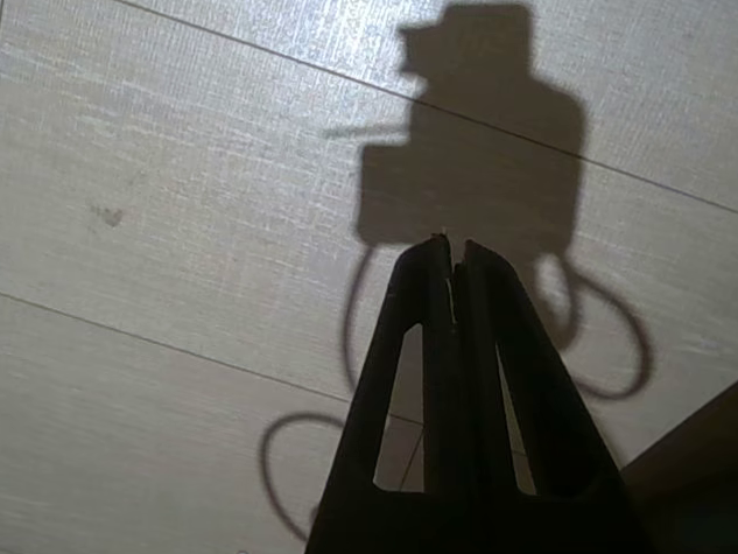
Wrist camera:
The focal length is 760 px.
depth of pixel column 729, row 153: 17.5 in
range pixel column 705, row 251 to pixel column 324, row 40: 10.4 in
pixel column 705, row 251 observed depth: 18.3 in
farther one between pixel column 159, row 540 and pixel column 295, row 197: Pixel column 159, row 540
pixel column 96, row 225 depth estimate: 18.8 in
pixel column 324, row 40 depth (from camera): 17.2 in
